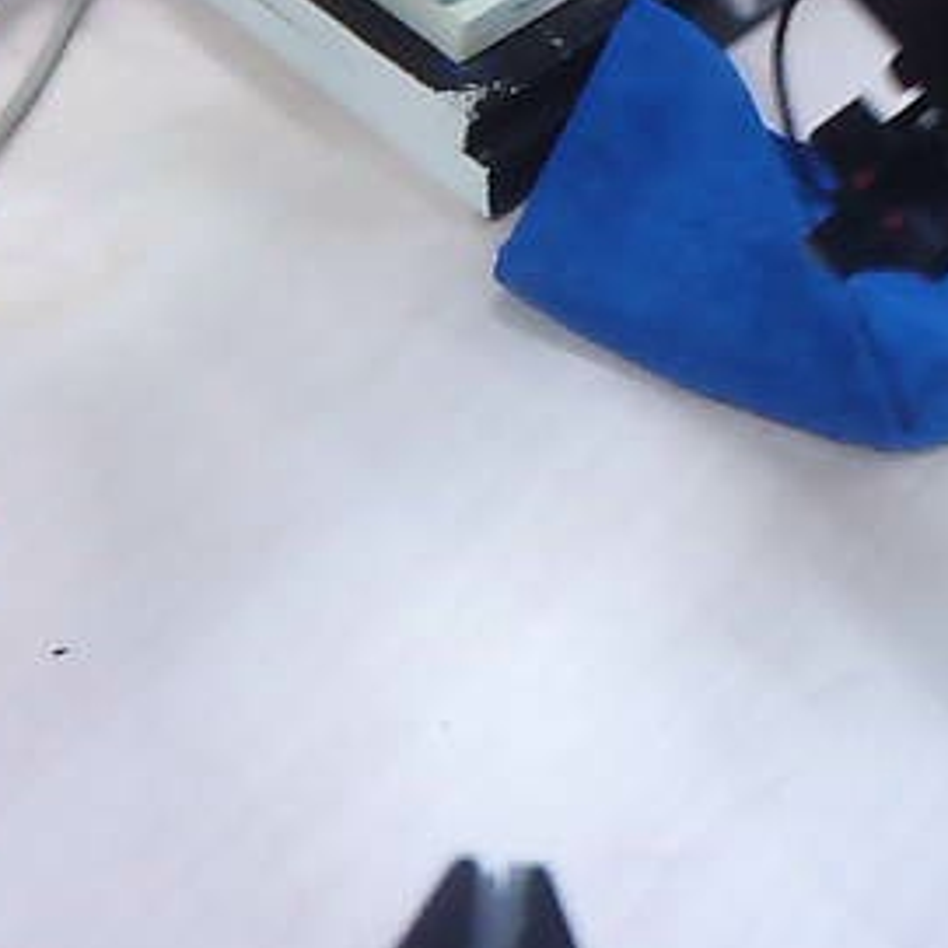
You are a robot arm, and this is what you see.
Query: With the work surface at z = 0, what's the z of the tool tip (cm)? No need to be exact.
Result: 38 cm
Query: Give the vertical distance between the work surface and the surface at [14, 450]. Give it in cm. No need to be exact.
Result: 0 cm
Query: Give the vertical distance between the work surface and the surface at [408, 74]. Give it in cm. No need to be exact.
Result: 5 cm
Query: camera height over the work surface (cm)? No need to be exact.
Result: 48 cm
